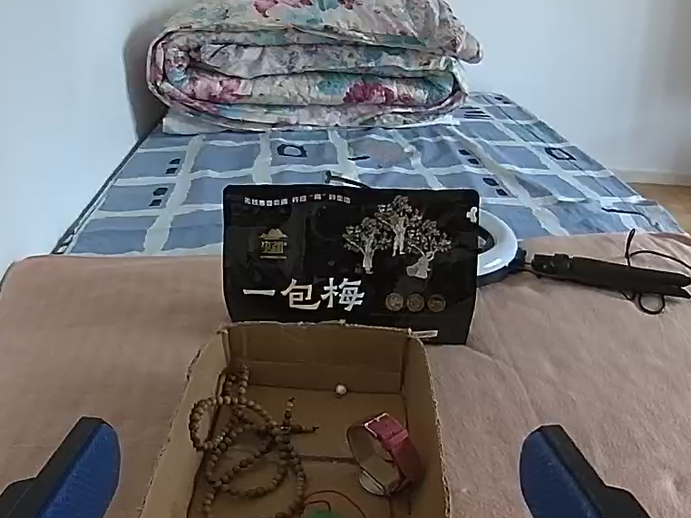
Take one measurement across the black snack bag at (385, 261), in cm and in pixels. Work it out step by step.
True span ≈ 23.6 cm
Opposite edges: (223, 249), (477, 268)
Span in pixels = √((477 - 223)² + (268 - 249)²) = 255 px
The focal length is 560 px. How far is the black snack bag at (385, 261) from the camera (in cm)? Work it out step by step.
Depth = focal length × true span / span in pixels = 560 × 23.6 / 255 = 51.8 cm
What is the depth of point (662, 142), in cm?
179.4
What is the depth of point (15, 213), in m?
0.653
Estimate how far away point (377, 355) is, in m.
0.462
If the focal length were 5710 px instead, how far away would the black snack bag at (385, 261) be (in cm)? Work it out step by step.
Depth = focal length × true span / span in pixels = 5710 × 23.6 / 255 = 528.5 cm
